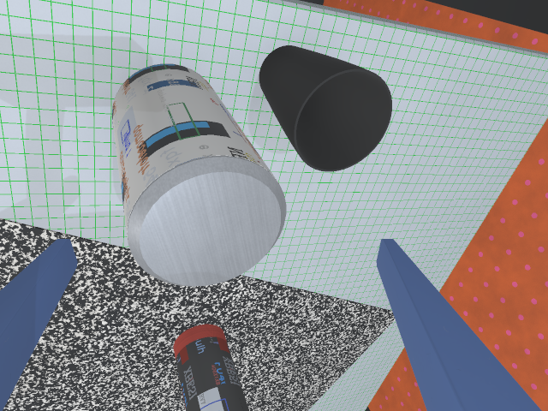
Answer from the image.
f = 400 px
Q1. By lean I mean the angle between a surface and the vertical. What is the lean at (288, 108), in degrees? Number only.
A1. 5

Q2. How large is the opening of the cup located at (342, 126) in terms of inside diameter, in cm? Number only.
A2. 5.4

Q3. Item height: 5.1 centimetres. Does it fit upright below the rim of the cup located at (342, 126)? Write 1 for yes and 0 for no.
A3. 1

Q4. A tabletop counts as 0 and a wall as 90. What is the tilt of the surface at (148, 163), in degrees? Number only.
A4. 90

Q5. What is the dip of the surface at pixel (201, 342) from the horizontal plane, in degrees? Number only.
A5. 90

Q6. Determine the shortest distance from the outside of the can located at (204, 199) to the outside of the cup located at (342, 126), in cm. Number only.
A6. 2.1

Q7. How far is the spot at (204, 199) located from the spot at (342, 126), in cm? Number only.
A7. 12.4

